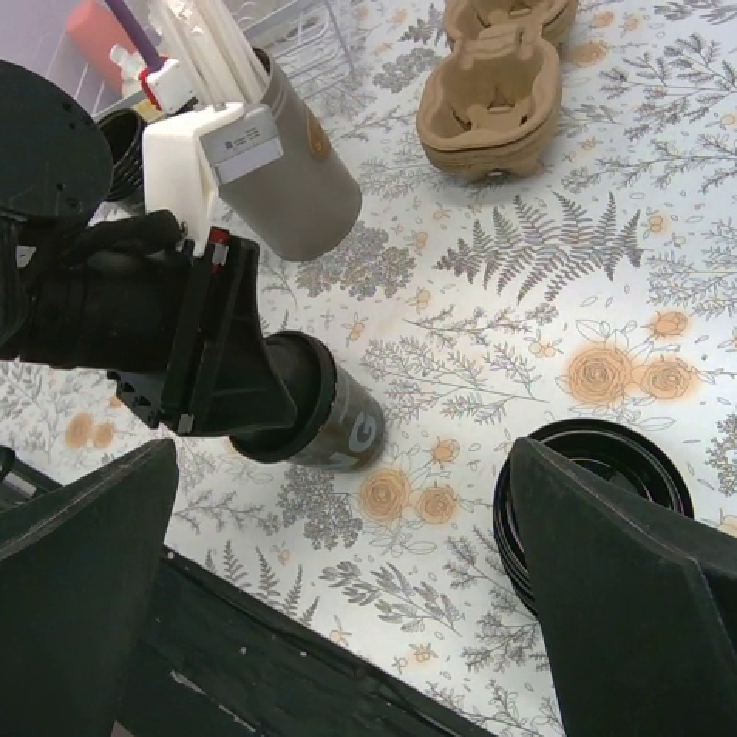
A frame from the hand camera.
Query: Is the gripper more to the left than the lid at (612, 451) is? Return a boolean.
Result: true
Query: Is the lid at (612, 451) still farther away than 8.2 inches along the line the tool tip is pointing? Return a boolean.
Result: false
